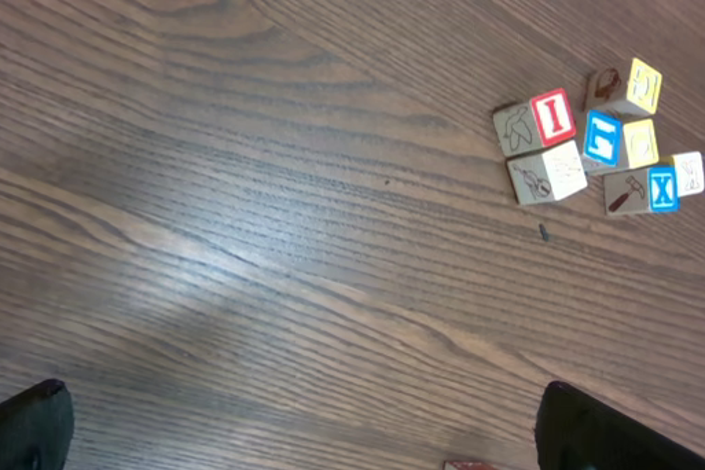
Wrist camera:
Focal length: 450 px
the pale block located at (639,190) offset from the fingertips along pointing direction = 0.219 metres
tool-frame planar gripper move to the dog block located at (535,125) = 0.142 metres to the right; 0.022 metres up
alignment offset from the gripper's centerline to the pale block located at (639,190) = 0.235 metres to the right; 0.025 metres down
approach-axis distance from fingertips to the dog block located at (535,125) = 0.199 metres
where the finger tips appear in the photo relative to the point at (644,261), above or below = below
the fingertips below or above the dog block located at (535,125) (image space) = below
